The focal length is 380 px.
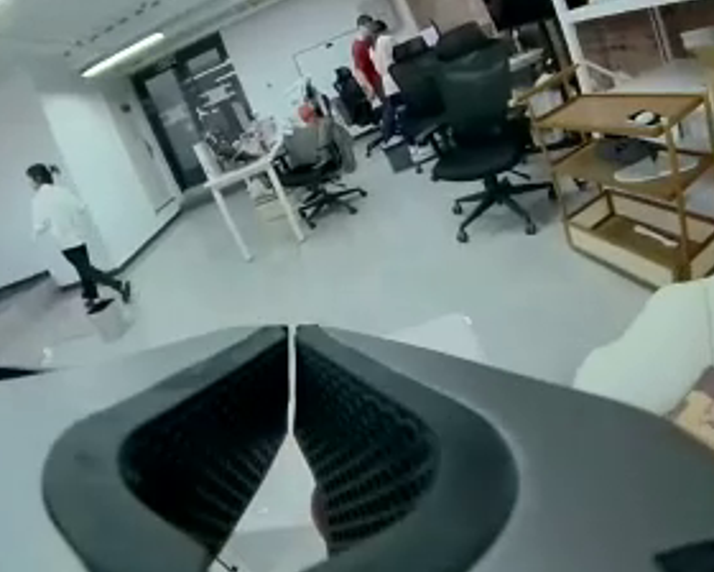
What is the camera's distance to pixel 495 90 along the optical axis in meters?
2.05

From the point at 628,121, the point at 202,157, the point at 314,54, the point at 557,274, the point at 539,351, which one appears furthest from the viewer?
the point at 314,54

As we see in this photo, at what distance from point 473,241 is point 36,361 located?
353.9 centimetres

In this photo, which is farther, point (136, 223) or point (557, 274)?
point (136, 223)

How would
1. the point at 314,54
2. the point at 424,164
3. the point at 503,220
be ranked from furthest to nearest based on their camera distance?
the point at 314,54, the point at 424,164, the point at 503,220

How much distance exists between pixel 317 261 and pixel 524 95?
5.835 feet

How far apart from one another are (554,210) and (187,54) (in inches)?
175.69

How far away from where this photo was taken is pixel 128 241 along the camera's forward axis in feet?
14.84

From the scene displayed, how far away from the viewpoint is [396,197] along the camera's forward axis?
325.0 centimetres

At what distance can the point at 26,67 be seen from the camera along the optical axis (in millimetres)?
2913

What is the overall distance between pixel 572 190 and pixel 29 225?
18.208ft

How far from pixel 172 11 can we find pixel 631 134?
185.80 inches

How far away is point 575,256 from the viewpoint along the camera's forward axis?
5.792 feet

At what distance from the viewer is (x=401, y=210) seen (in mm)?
3004

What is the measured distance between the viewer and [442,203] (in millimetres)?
2828

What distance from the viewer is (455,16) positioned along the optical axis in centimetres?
366.5

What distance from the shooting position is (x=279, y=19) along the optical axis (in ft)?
12.86

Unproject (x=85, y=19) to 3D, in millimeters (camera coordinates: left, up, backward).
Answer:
(2926, 2659, -2788)

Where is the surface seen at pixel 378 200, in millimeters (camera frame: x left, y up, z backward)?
(-201, 734, -3381)

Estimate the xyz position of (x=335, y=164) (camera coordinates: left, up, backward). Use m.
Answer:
(0.174, 1.029, -3.234)

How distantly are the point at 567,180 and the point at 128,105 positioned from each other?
526.9 cm

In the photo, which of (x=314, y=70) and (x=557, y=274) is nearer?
(x=557, y=274)

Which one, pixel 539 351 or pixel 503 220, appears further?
pixel 503 220
